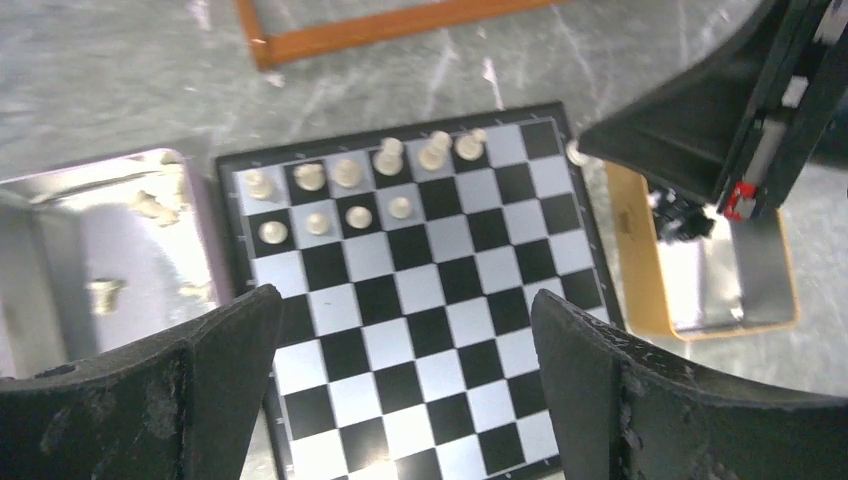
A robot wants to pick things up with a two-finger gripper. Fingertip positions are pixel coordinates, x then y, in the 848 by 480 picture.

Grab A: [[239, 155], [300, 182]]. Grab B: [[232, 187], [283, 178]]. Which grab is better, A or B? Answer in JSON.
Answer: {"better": "B", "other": "slips"}

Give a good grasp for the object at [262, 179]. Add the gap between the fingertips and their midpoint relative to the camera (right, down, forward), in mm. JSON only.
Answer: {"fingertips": [[257, 148], [262, 226]], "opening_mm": 57, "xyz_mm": [-115, -39, 305]}

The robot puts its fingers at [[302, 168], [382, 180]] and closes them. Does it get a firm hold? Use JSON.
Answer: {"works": false, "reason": "blocked"}

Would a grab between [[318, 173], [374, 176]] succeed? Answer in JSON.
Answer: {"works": false, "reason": "blocked"}

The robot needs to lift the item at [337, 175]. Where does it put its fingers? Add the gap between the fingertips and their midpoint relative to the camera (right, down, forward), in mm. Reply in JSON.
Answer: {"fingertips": [[346, 146], [347, 203]], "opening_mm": 44, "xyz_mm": [-56, -50, 320]}

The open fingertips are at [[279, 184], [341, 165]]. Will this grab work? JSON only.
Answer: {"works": true}

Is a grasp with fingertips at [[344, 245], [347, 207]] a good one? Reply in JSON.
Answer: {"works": false, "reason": "misses"}

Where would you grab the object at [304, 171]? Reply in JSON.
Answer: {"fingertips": [[308, 157], [315, 201]]}

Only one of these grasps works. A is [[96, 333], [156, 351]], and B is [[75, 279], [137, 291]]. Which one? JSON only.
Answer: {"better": "B", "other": "misses"}

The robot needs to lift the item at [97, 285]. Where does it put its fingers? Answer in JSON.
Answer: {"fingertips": [[83, 281], [128, 291]]}

